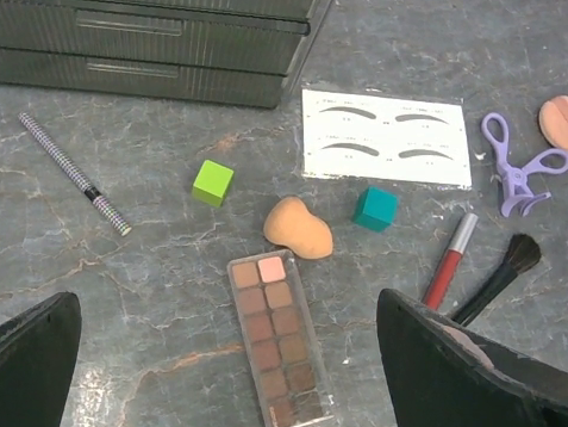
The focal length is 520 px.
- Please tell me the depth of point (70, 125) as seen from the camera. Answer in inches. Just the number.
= 16.0
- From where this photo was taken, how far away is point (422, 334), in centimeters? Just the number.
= 11.6
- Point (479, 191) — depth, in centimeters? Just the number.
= 47.3
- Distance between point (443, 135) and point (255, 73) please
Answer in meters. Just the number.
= 0.190
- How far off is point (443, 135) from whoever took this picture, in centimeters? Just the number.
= 48.3
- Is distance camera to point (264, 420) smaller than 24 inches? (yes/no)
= yes
